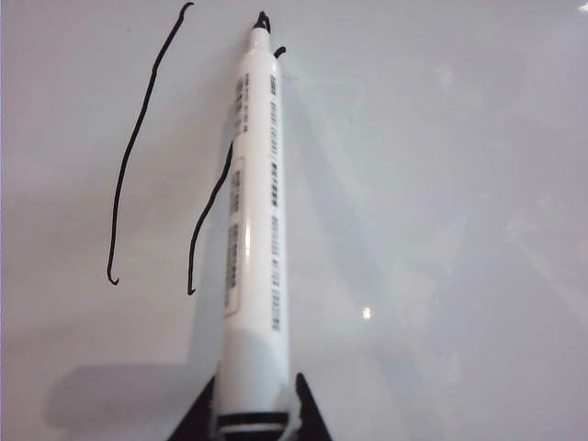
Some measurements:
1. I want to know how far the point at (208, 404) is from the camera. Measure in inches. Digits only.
3.4
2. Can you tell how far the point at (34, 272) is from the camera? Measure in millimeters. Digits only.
208
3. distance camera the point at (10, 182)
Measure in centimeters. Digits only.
19.6
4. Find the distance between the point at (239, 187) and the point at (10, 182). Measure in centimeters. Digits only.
15.0
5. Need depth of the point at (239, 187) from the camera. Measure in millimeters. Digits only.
106
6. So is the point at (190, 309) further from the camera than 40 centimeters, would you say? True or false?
False
